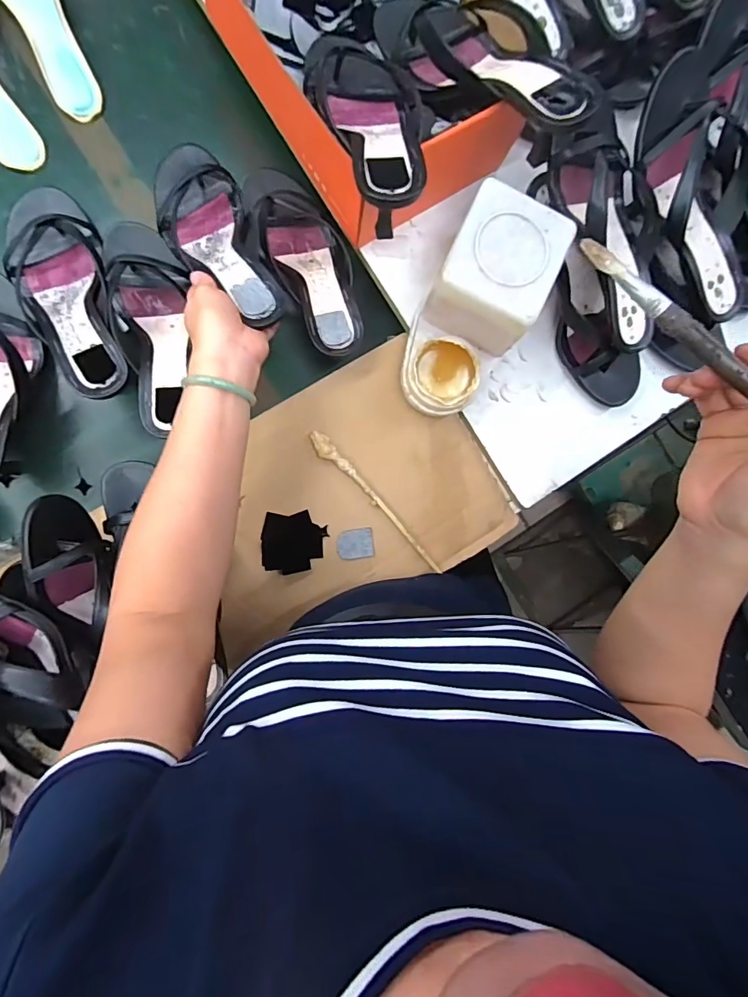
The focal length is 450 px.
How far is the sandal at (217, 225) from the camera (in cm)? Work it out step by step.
Edges: (184, 145), (259, 329)
Physical span parallel to the image plane ≈ 20.2 cm
Apparent span = √((259 − 184)² + (329 − 145)²) = 199 px
Distance = focal length × physical span ÷ apparent span = 450 × 20.2 ÷ 199 = 45.7 cm
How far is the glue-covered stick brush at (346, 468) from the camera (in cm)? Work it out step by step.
Edges: (311, 432), (436, 573)
Physical span parallel to the image plane ≈ 20.1 cm
Apparent span = √((436 − 311)² + (573 − 432)²) = 188 px
Distance = focal length × physical span ÷ apparent span = 450 × 20.1 ÷ 188 = 48.1 cm
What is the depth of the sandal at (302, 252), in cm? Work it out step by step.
Edges: (244, 180), (359, 345)
Physical span parallel to the image plane ≈ 21.3 cm
Apparent span = √((359 − 244)² + (345 − 180)²) = 201 px
Distance = focal length × physical span ÷ apparent span = 450 × 21.3 ÷ 201 = 47.7 cm
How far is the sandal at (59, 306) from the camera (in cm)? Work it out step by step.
Edges: (44, 187), (89, 399)
Physical span parallel to the image plane ≈ 21.4 cm
Apparent span = √((89 − 44)² + (399 − 187)²) = 217 px
Distance = focal length × physical span ÷ apparent span = 450 × 21.4 ÷ 217 = 44.4 cm
